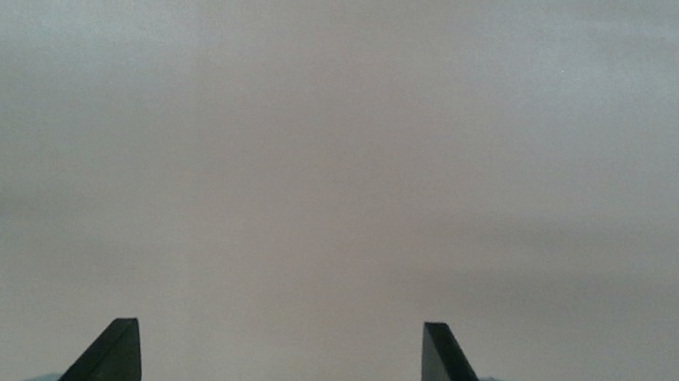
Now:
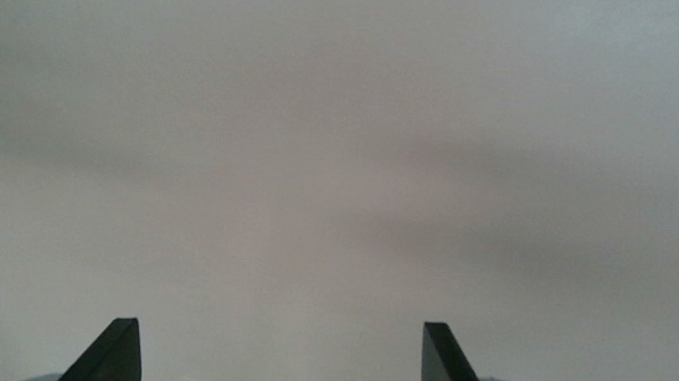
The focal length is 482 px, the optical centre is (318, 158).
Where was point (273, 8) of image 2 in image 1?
[162, 85]
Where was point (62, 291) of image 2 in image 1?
[5, 361]
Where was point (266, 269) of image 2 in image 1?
[187, 316]
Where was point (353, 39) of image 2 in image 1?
[231, 101]
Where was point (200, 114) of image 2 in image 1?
[113, 181]
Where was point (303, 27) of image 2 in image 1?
[189, 97]
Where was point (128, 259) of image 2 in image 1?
[63, 322]
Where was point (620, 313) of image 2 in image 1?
[519, 317]
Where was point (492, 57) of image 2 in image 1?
[349, 101]
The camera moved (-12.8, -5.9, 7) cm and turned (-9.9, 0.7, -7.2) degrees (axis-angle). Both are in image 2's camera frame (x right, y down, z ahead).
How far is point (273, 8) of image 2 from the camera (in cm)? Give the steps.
In image 1: (162, 85)
Lens distortion: small
Corrected for the turn = (162, 85) rotated by (9.9, -0.7, 7.2) degrees = (164, -24)
Disparity in x = 164 - 273 = -109 px
Pixels from centre = 164 - 318 = -154 px
Depth = (focal length · move right - pixels from centre · move ahead) / disparity = (482 · (-12.8) - (-154) · 7) / (-109) = (-6169.6 - (-1078)) / (-109) = -5091.6 / (-109) = 46.7 cm
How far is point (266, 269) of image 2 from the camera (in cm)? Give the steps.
In image 1: (187, 316)
Lens distortion: small
Corrected for the turn = (187, 316) rotated by (9.9, -0.7, 7.2) degrees = (173, 211)
Disparity in x = 173 - 266 = -93 px
Pixels from centre = 173 - 318 = -145 px
Depth = (focal length · move right - pixels from centre · move ahead) / disparity = (482 · (-12.8) - (-145) · 7) / (-93) = (-6169.6 - (-1015)) / (-93) = -5154.6 / (-93) = 55.4 cm
